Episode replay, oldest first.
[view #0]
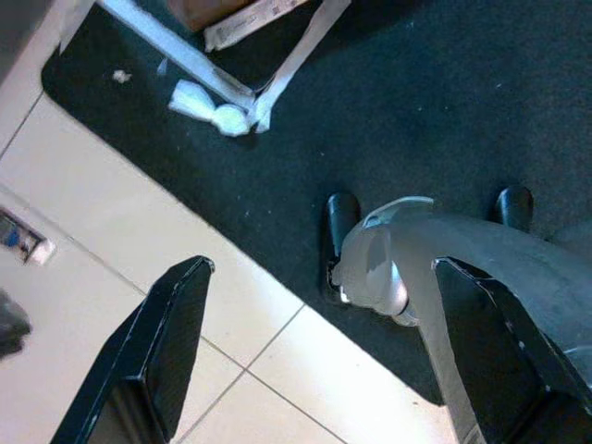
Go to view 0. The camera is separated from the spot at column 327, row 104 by 62 cm.
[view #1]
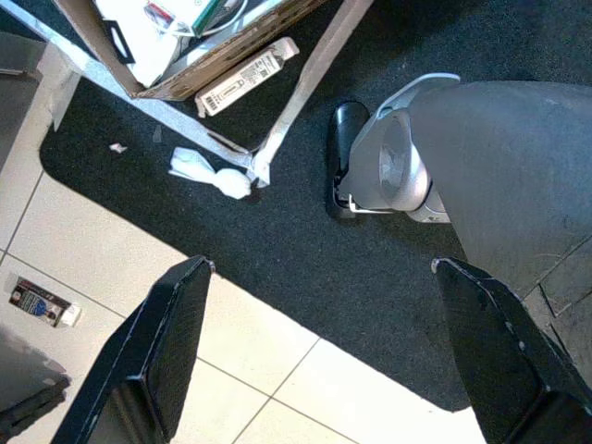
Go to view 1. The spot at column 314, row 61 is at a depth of 57 cm.
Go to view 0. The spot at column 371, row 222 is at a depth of 39 cm.
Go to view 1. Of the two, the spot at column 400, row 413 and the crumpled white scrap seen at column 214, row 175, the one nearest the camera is the crumpled white scrap seen at column 214, row 175.
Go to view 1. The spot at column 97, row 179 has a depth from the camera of 63 cm.
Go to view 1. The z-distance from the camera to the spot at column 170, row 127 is 60 cm.
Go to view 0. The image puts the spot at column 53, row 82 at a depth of 62 cm.
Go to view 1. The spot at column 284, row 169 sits 63 cm from the camera.
